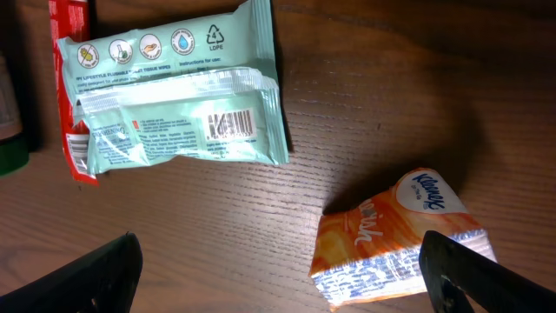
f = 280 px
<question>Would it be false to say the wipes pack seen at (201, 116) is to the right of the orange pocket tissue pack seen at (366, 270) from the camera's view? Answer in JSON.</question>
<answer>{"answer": "yes"}</answer>
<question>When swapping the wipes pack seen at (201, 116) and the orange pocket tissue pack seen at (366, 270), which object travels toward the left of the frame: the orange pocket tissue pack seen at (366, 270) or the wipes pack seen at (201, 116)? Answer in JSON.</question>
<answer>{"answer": "the orange pocket tissue pack"}</answer>
